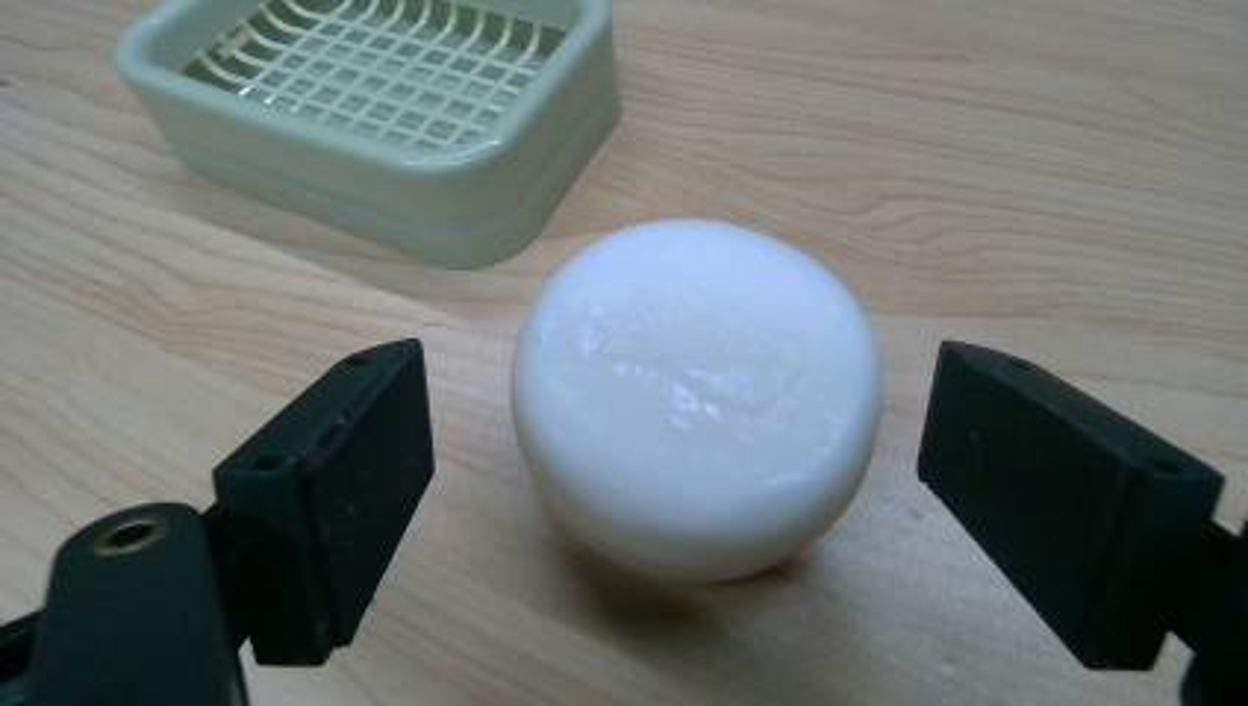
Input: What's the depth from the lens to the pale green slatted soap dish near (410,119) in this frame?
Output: 0.177 m.
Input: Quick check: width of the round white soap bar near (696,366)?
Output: 0.060 m.
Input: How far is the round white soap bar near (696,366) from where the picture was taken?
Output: 0.106 m.
